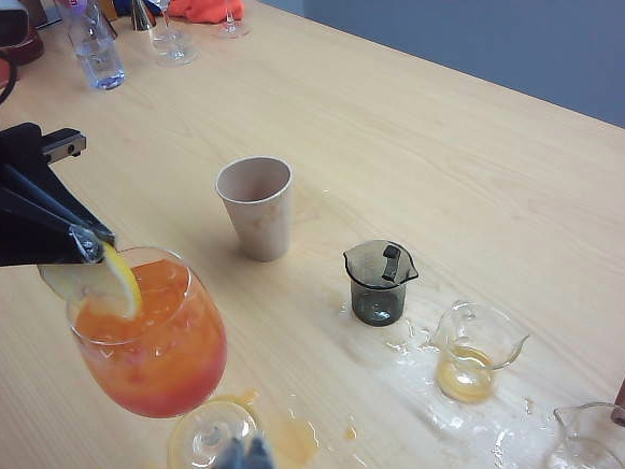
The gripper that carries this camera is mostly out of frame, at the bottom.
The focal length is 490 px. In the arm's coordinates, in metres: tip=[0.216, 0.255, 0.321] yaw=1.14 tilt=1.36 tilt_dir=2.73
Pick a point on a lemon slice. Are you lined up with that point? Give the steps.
Lemon slice: pixel (109, 280)
Where the gripper would land if lowered vertically: below the picture
Error right in the picture ≈ -0.094 m
Error up in the picture ≈ 0.126 m
Picture right, in the arm's axes = (cos(yaw), sin(yaw)) = (cos(1.14), sin(1.14)) = (0.418, 0.909)
Picture up, in the arm's axes = (-sin(yaw), cos(yaw)) = (-0.909, 0.418)
Move = error right * picture right + error up * picture up = -0.094 * (0.418, 0.909) + 0.126 * (-0.909, 0.418) = (-0.154, -0.033) m
Target = tip + move = (0.216, 0.255) + (-0.154, -0.033) = (0.062, 0.222) m
Distance to move = sqrt((-0.154)^2 + (-0.033)^2) = 0.157 m
Lined up (within 0.02 m)? 0.157 >= 0.02, so no
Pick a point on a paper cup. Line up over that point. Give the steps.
Paper cup: pixel (252, 185)
Where the gripper would land if lowered vertically: below the picture
Error right in the picture ≈ -0.061 m
Error up in the picture ≈ 0.378 m
Picture right, in the arm's axes = (cos(yaw), sin(yaw)) = (cos(1.14), sin(1.14)) = (0.418, 0.909)
Picture up, in the arm's axes = (-sin(yaw), cos(yaw)) = (-0.909, 0.418)
Move = error right * picture right + error up * picture up = -0.061 * (0.418, 0.909) + 0.378 * (-0.909, 0.418) = (-0.369, 0.103) m
Target = tip + move = (0.216, 0.255) + (-0.369, 0.103) = (-0.153, 0.358) m
Distance to move = sqrt((-0.369)^2 + 0.103^2) = 0.383 m
Lined up to begin with (within 0.02 m)? 0.383 >= 0.02, so no
